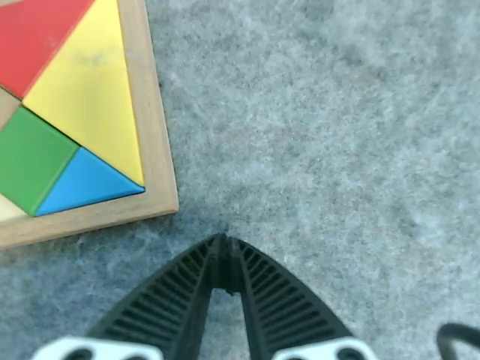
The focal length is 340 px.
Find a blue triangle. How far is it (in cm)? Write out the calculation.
Pixel: (88, 181)
Endpoints: (78, 150), (90, 203)
Size in pixels = √((90 - 78)² + (203 - 150)²) = 54 px
Real size ≈ 2.3 cm
Distance = focal length × real size / size in pixels = 340 × 2.3 / 54 = 14.5 cm
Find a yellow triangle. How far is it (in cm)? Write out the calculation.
Pixel: (80, 94)
Endpoints: (27, 106), (129, 91)
Size in pixels = √((129 - 27)² + (106 - 91)²) = 103 px
Real size ≈ 4.5 cm
Distance = focal length × real size / size in pixels = 340 × 4.5 / 103 = 14.9 cm
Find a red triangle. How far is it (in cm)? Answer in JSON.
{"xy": [35, 26], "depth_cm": 15.0}
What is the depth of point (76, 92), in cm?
14.2
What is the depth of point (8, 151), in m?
0.14
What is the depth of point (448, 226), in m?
0.12
